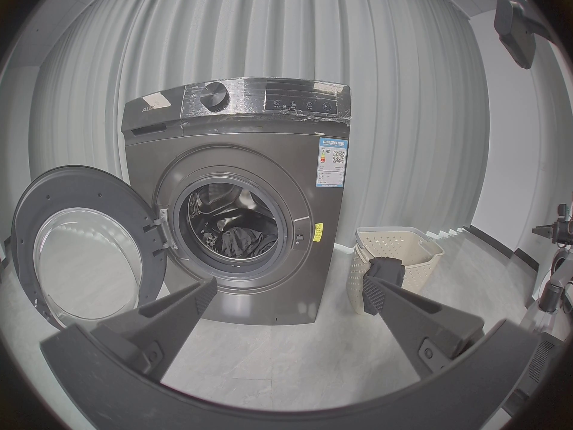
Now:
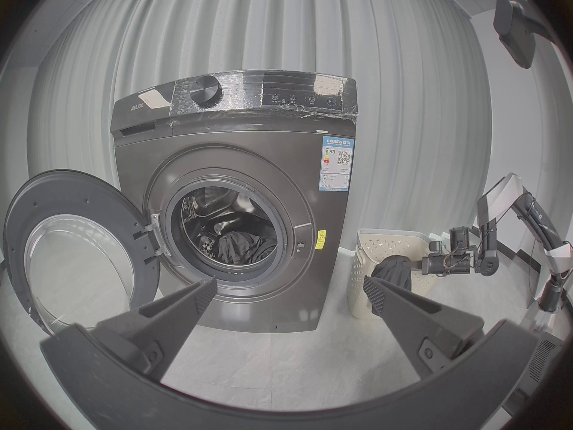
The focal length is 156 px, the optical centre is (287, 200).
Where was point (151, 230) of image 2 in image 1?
[160, 224]
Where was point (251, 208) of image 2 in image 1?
[253, 206]
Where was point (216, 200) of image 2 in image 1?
[219, 198]
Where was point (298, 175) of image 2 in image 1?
[297, 172]
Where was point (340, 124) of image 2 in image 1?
[336, 127]
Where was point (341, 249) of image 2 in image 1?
[339, 245]
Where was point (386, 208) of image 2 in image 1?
[383, 206]
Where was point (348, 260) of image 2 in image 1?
[347, 257]
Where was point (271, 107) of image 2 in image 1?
[273, 111]
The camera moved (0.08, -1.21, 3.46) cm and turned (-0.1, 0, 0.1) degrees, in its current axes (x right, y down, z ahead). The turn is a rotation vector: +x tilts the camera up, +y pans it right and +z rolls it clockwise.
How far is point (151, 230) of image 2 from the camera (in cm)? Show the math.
In image 1: (160, 224)
Lens distortion: too large to triangulate
Depth ≈ 33.5 cm
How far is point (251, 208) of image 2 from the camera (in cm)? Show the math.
In image 1: (253, 206)
Lens distortion: small
With the camera's turn undone = (253, 206) rotated by (0.1, 0, -0.1) degrees = (253, 206)
Parallax in x = 253 − 251 = 2 px, too small to triangulate
Depth ≈ 63.7 cm
